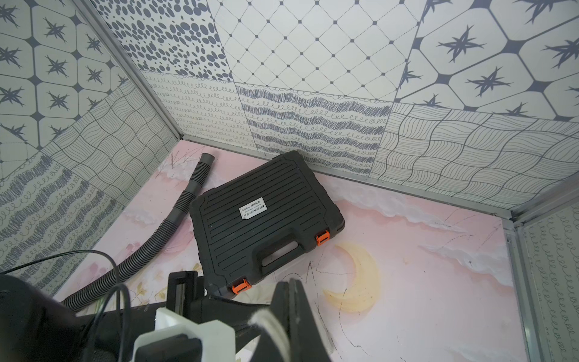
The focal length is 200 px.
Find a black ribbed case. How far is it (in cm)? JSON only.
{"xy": [263, 219], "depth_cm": 53.3}
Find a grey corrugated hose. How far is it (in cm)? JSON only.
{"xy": [175, 216], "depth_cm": 61.9}
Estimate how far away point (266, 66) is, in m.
0.493
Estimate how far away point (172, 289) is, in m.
0.179
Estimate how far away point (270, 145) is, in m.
0.730
